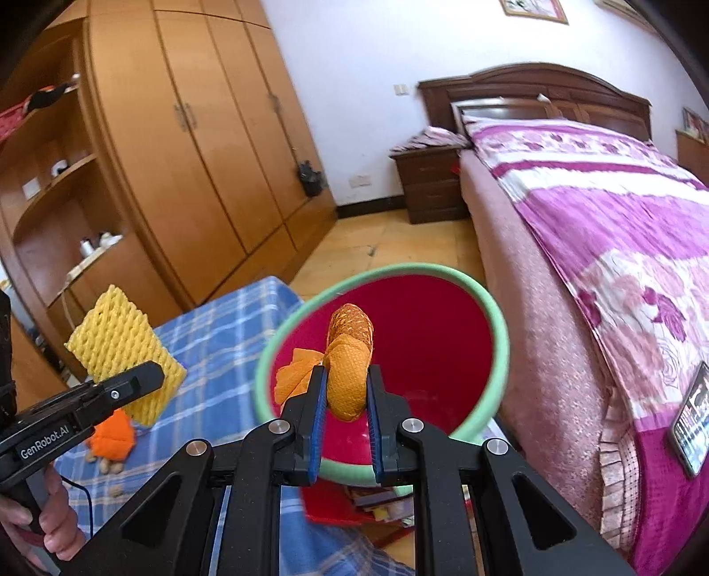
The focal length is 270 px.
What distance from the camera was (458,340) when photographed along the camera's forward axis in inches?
12.26

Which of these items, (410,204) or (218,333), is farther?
(410,204)

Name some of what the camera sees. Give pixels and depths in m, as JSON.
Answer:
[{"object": "red basin", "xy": [443, 328], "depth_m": 0.330}]

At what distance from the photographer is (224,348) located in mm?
370

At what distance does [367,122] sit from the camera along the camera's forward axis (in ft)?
5.68

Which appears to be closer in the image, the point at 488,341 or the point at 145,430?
the point at 488,341

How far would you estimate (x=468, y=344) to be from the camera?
0.29 meters

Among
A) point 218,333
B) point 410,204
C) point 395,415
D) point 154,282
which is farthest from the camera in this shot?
point 410,204

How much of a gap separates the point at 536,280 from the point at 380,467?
511mm

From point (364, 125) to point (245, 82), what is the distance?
0.95m

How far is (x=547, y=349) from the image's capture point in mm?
326

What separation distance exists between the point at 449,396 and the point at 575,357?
21.0 cm

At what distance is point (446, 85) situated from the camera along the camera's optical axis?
4.441 feet

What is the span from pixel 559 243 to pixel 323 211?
184.2cm

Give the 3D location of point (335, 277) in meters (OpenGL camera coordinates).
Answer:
(-0.076, 0.148, -1.574)

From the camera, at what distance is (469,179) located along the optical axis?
3.652 feet

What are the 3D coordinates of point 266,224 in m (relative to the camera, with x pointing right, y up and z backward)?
(-0.450, 0.432, -1.420)

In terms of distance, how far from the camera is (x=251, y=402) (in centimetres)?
27.4
